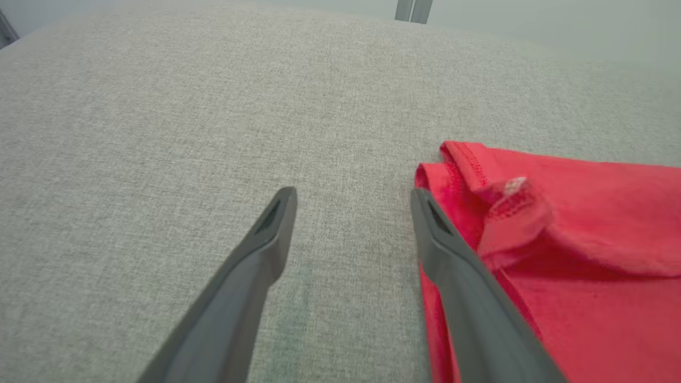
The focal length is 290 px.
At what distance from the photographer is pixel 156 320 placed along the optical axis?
12.0 centimetres

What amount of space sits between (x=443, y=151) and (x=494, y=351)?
0.135 meters

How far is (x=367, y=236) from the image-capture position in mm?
146

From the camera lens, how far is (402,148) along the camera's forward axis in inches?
7.21

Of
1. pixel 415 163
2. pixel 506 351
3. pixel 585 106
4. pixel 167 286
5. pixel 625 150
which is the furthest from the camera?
pixel 585 106

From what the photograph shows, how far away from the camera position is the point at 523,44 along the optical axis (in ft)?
1.021

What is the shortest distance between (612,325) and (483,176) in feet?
0.288

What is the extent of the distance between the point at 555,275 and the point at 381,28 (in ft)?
0.940

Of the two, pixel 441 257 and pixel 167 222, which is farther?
pixel 167 222

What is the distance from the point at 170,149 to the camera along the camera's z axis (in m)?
0.171

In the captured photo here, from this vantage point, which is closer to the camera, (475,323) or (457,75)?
(475,323)

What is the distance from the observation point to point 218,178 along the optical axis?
0.161 m

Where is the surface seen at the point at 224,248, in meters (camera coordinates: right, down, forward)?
(-0.056, 0.027, 0.138)

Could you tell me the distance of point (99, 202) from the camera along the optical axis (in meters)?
0.148

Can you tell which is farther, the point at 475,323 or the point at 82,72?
the point at 82,72

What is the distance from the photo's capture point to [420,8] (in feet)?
2.019

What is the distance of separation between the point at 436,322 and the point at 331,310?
4.5cm

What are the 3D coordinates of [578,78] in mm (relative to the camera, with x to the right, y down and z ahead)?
(235, -112, 266)

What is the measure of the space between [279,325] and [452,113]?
7.09 inches

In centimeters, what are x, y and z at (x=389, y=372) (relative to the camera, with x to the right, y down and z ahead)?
(2.0, 7.3, 11.6)

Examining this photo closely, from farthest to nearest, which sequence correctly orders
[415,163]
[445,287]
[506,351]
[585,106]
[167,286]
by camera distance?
[585,106] → [415,163] → [167,286] → [445,287] → [506,351]

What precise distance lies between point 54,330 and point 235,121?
5.41 inches

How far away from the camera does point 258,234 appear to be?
8.2 centimetres
